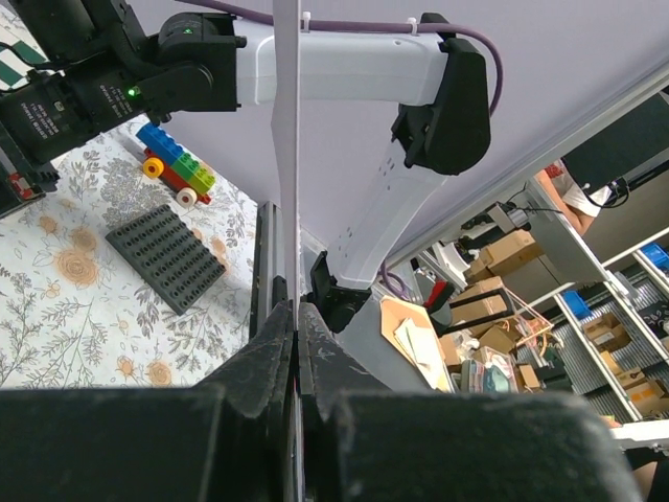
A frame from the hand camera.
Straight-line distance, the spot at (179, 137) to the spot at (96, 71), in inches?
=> 18.6
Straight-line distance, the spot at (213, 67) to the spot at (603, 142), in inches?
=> 36.0
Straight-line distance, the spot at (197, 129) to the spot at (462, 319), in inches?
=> 95.2
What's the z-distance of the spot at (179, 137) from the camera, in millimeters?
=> 793
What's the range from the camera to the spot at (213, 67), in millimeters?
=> 343
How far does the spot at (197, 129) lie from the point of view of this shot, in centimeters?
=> 79.4
